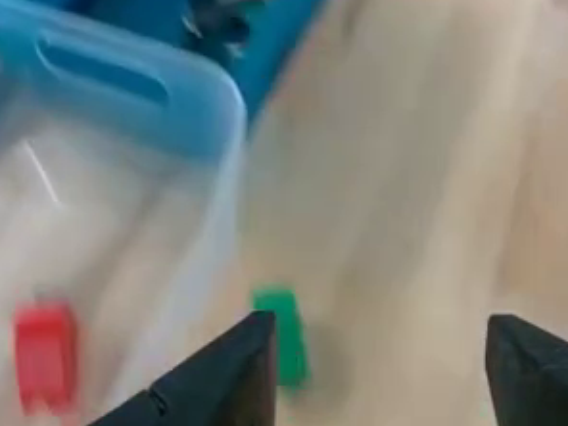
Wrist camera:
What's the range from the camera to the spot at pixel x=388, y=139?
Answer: Maybe 305 mm.
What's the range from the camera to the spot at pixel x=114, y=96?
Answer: Maybe 270 mm.
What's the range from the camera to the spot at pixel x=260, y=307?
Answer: Maybe 242 mm.
